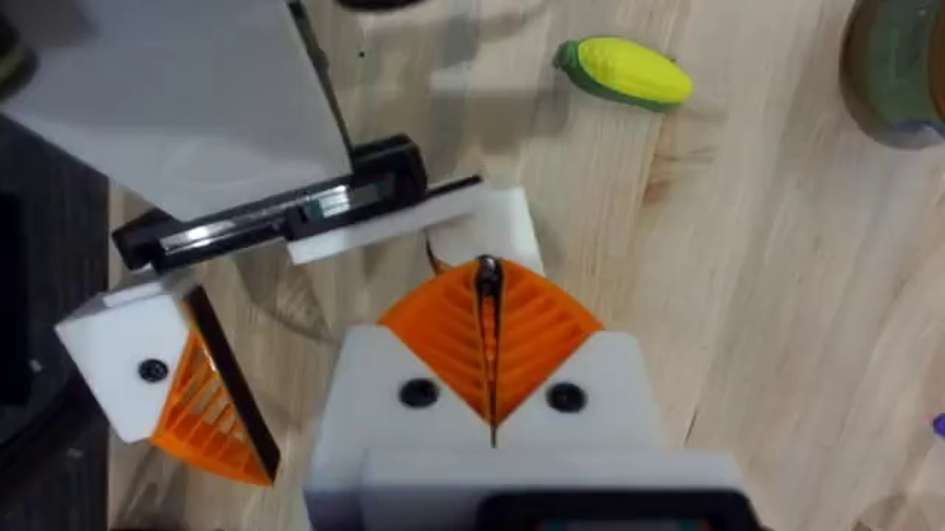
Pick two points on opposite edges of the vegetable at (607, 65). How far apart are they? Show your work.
Real span ≈ 9.2 cm
Endpoints: (557, 51), (692, 90)
Span in the image = √((692 - 557)² + (90 - 51)²) = 141 px
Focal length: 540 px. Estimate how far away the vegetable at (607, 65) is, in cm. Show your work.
Depth = focal length × real span / span in the image = 540 × 9.2 / 141 = 35.2 cm
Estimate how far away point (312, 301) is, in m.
0.386
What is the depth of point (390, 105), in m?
0.356
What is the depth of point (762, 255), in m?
0.414
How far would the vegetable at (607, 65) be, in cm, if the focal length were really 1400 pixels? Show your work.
Depth = focal length × real span / span in the image = 1400 × 9.2 / 141 = 91.3 cm
